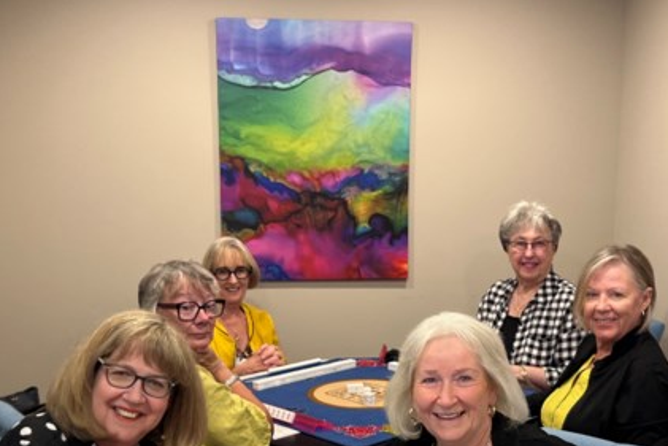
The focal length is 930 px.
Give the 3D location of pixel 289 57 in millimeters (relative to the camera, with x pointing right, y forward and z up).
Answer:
(-232, 5080, 864)

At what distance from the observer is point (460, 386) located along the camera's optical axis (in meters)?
2.09

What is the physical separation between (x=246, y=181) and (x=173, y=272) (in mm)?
1945

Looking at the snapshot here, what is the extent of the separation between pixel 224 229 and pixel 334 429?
7.08 ft

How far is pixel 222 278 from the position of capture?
4222 mm

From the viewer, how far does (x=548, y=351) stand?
4.08m

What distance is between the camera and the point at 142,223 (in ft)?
16.8

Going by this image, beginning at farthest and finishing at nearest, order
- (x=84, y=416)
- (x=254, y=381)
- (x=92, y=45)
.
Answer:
1. (x=92, y=45)
2. (x=254, y=381)
3. (x=84, y=416)

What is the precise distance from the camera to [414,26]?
5140mm

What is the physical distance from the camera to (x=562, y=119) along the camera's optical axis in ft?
17.2

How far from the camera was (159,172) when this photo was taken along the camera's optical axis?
5.10m

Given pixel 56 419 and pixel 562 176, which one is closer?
pixel 56 419

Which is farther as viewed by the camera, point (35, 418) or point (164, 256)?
point (164, 256)

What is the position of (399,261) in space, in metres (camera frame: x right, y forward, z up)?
(0.37, 5.20, -0.22)

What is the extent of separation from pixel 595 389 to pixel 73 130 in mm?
3102

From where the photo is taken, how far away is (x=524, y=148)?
17.2 feet

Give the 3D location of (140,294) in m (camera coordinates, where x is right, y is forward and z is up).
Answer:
(-0.67, 3.25, -0.25)

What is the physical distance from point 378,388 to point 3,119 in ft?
8.49

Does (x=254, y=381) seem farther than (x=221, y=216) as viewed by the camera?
No

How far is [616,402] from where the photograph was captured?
3.24 m

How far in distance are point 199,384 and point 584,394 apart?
183 centimetres

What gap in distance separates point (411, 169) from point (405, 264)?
0.53m

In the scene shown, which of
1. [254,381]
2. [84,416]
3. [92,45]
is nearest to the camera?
[84,416]
